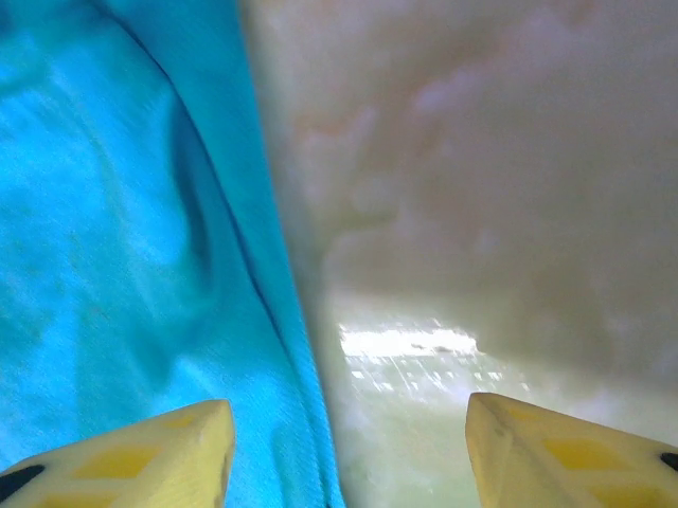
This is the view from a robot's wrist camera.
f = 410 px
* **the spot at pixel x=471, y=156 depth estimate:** 10 cm.
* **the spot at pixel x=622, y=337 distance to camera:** 10 cm.
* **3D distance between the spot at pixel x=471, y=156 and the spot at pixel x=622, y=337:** 6 cm.
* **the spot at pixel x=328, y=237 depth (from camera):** 12 cm.
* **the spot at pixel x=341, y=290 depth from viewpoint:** 12 cm.
